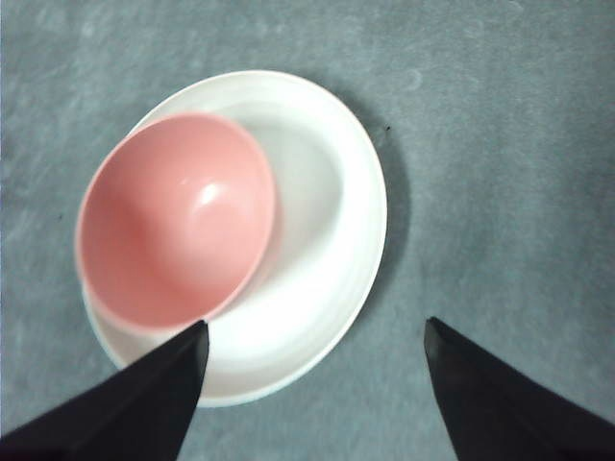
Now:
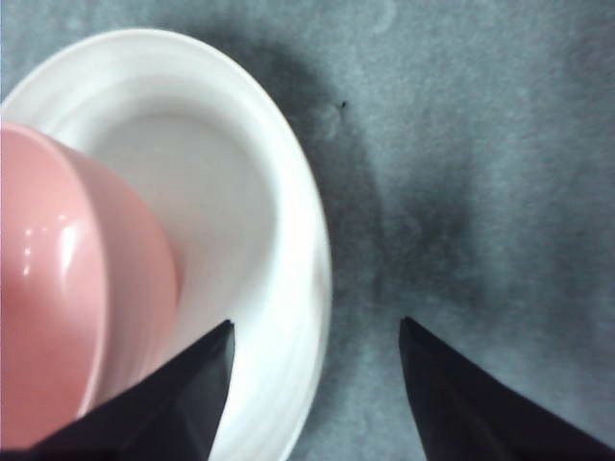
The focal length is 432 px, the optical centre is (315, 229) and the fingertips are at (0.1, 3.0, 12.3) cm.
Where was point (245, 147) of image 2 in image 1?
[322, 148]
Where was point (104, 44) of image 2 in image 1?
[237, 78]
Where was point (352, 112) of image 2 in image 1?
[393, 133]
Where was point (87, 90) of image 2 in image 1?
[215, 105]
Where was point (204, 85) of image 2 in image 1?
[299, 109]
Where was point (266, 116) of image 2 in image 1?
[344, 126]
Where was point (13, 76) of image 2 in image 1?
[141, 92]
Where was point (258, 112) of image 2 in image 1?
[337, 125]
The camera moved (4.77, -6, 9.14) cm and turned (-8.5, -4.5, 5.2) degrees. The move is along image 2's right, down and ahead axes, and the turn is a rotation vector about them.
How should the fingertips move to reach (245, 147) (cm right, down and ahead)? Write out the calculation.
Same point in image 1: (322, 148)
Lens distortion: small
Without the rotation = (322, 148) rotated by (8.5, 4.5, -5.2) degrees = (346, 77)
Disparity in x = 346 - 245 = 101 px
Pixels from centre = 346 - 315 = 31 px
Depth = (focal length * move right - pixels from centre * move ahead) / disparity = (432 * 4.77 - 31 * 9.14) / 101 = (2060.64 - 283.34) / 101 = 1777.3 / 101 = 17.6 cm
Right of the camera = (x - centre x) * depth / focal length = (245 - 315) * 17.6 / 432 = -2.9 cm
Down from the camera = (y - centre y) * depth / focal length = (147 - 229) * 17.6 / 432 = -3.3 cm
Offset = (right, down, depth) - fingertips = (-2.9, -3.3, 17.6) - (0.1, 3.0, 12.3) = (-3.0, -6.3, 5.3) cm
Is that point where the fingertips would close? no
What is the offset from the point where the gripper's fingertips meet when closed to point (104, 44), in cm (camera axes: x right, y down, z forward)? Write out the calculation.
Same point in image 1: (237, 78)
Lens distortion: small
Without the rotation = (237, 78) rotated by (8.5, 4.5, -5.2) degrees = (251, 11)
Disparity in x = 251 - 104 = 147 px
Pixels from centre = 251 - 315 = -64 px
Depth = (focal length * move right - pixels from centre * move ahead) / disparity = (432 * 4.77 - (-64) * 9.14) / 147 = (2060.64 - (-584.96)) / 147 = 2645.6 / 147 = 18.0 cm
Right of the camera = (x - centre x) * depth / focal length = (104 - 315) * 18.0 / 432 = -8.8 cm
Down from the camera = (y - centre y) * depth / focal length = (44 - 229) * 18.0 / 432 = -7.7 cm
Offset = (right, down, depth) - fingertips = (-8.8, -7.7, 18.0) - (0.1, 3.0, 12.3) = (-8.9, -10.7, 5.7) cm
Is that point where the fingertips would close? no
